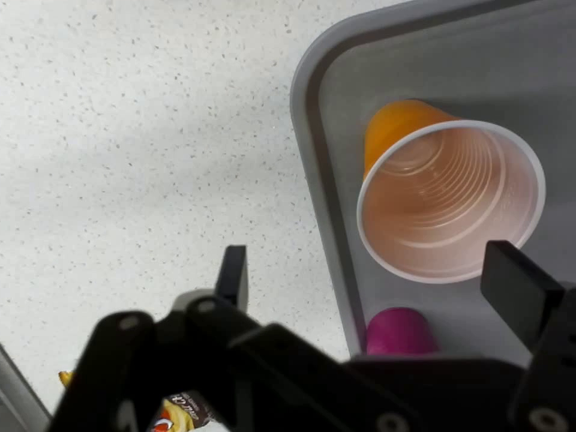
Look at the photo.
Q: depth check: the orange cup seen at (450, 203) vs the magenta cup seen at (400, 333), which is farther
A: The magenta cup.
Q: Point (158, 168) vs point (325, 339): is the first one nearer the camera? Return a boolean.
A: True
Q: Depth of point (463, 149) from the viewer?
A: 29.6 centimeters.
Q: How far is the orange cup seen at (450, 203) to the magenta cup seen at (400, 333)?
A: 14.5 centimeters.
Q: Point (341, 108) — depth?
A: 32.1 centimeters.
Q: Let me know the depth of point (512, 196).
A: 24.2 centimeters.
